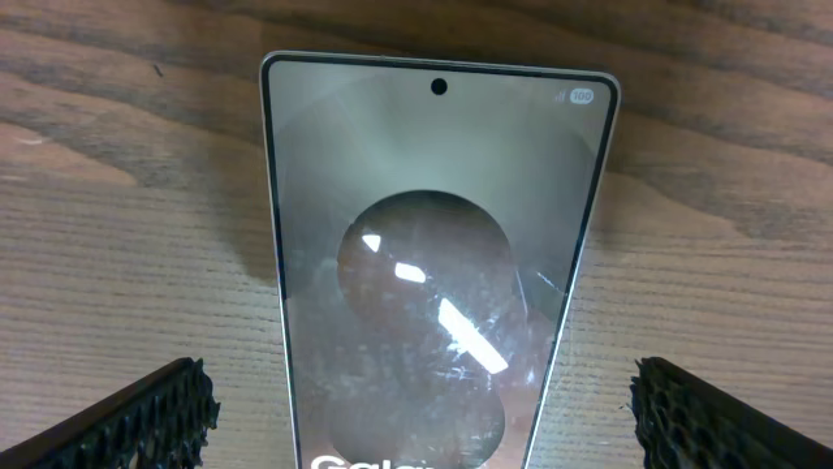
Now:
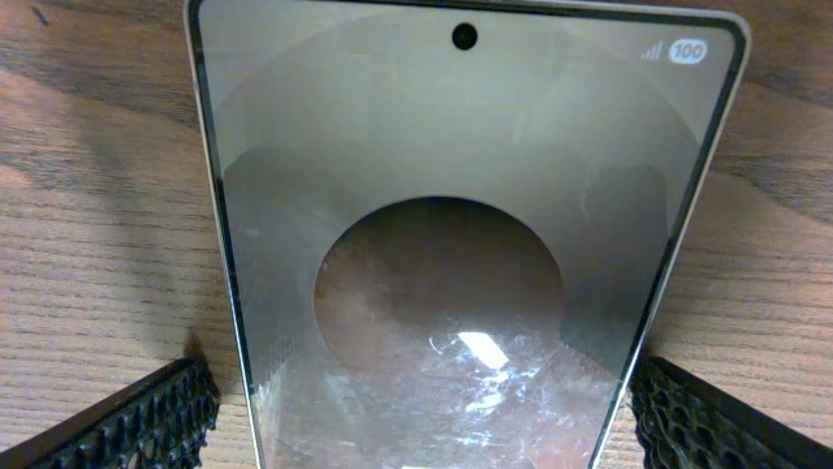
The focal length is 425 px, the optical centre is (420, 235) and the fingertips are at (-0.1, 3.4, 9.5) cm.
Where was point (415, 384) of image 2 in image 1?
[409, 330]
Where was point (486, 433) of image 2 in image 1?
[462, 368]
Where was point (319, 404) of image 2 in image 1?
[338, 348]
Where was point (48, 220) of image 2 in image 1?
[145, 209]
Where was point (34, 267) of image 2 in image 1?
[130, 244]
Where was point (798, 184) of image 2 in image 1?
[679, 183]
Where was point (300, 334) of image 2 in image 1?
[325, 291]
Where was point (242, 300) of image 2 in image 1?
[285, 265]
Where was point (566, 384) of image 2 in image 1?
[519, 329]
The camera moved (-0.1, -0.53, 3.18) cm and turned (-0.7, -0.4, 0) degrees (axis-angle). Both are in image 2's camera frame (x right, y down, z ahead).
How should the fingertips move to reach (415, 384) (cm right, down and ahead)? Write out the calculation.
Same point in image 1: (409, 330)
Lens distortion: small
Corrected for the turn = (409, 330) rotated by (0.7, 0.4, 0) degrees = (412, 325)
Disparity in y = 325 - 384 = -59 px
Pixels from centre = 325 - 235 = 90 px
Depth = (focal length * move down - pixels from centre * move ahead) / disparity = (425 * (-0.53) - 90 * 3.18) / (-59) = (-225.25 - 286.2) / (-59) = -511.45 / (-59) = 8.7 cm
Right of the camera = (x - centre x) * depth / focal length = (415 - 420) * 8.7 / 425 = -0.1 cm
Down from the camera = (y - centre y) * depth / focal length = (384 - 235) * 8.7 / 425 = 3.1 cm
From the fingertips = (right, down, depth) - fingertips = (-0.1, 3.1, 8.7) - (-0.1, 3.4, 9.5) = (0.0, -0.3, -0.8) cm
Between the fingers? yes
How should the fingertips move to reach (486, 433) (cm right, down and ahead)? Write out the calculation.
Same point in image 1: (462, 368)
Lens distortion: small
Corrected for the turn = (462, 368) rotated by (0.7, 0.4, 0) degrees = (465, 362)
Disparity in y = 362 - 433 = -71 px
Pixels from centre = 362 - 235 = 127 px
Depth = (focal length * move down - pixels from centre * move ahead) / disparity = (425 * (-0.53) - 127 * 3.18) / (-71) = (-225.25 - 403.86) / (-71) = -629.11 / (-71) = 8.9 cm
Right of the camera = (x - centre x) * depth / focal length = (486 - 420) * 8.9 / 425 = 1.4 cm
Down from the camera = (y - centre y) * depth / focal length = (433 - 235) * 8.9 / 425 = 4.1 cm
From the fingertips = (right, down, depth) - fingertips = (1.4, 4.1, 8.9) - (-0.1, 3.4, 9.5) = (1.5, 0.7, -0.6) cm
Between the fingers? yes
